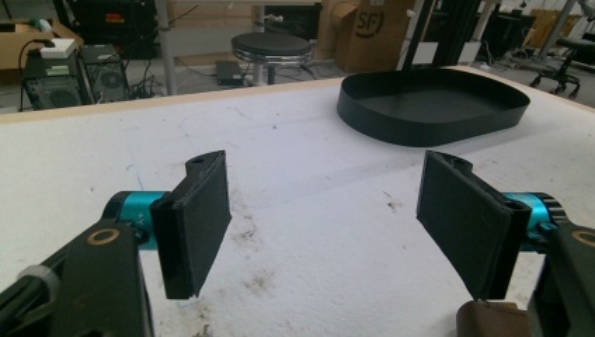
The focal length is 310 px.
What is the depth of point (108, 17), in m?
2.162
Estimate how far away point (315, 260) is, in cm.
19.8
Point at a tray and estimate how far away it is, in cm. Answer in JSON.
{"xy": [427, 107], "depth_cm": 43.8}
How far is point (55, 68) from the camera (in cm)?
118.0
